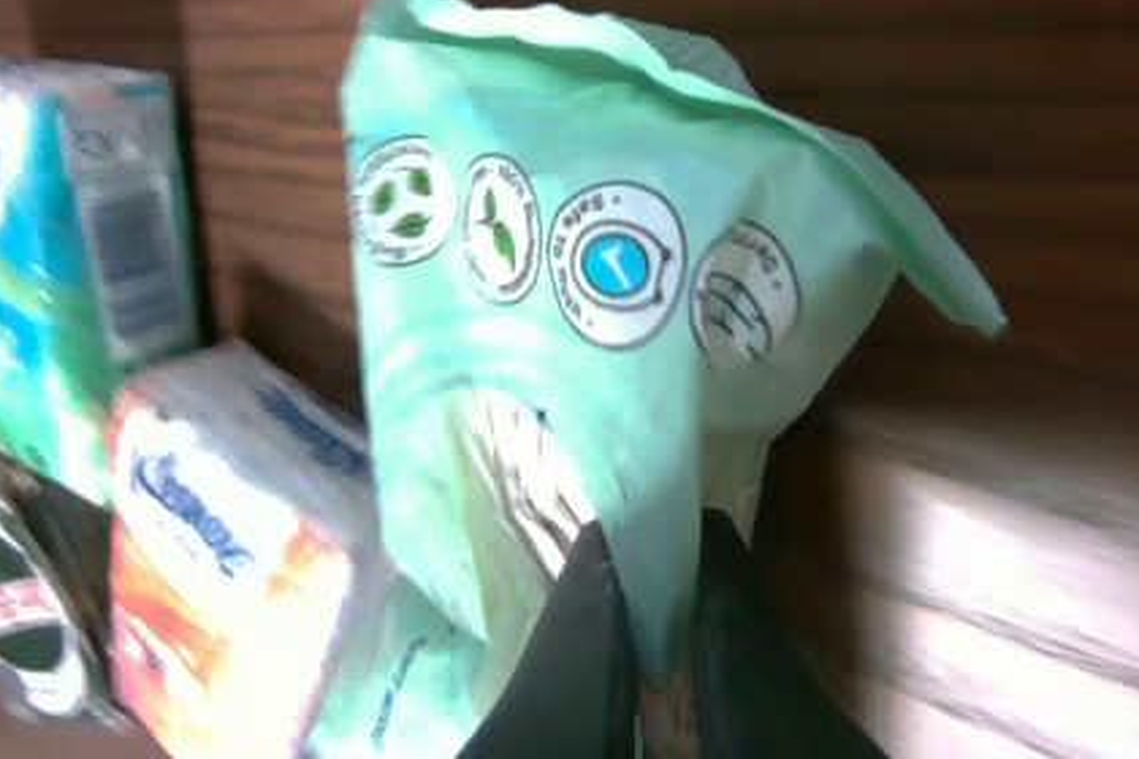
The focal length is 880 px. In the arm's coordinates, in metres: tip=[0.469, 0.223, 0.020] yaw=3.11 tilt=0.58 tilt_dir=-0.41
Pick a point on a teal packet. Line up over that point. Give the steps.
Teal packet: at (635, 242)
Where the gripper would land: (742, 490)
Gap right in the picture ≈ 0.003 m
Gap up in the picture ≈ 0.040 m
Picture right, in the arm's axes = (cos(yaw), sin(yaw)) = (cos(3.11), sin(3.11)) = (-1.000, 0.032)
Picture up, in the arm's axes = (-sin(yaw), cos(yaw)) = (-0.032, -1.000)
Move = gap right × picture right + gap up × picture up = 0.003 × (-1.000, 0.032) + 0.040 × (-0.032, -1.000) = (-0.004, -0.040) m
New position = tip + move = (0.469, 0.223) + (-0.004, -0.040) = (0.465, 0.183) m
Distance to move = √((-0.004)² + (-0.040)²) = 0.040 m
Lined up to begin with (within 0.02 m)? 0.040 ≥ 0.02, so no
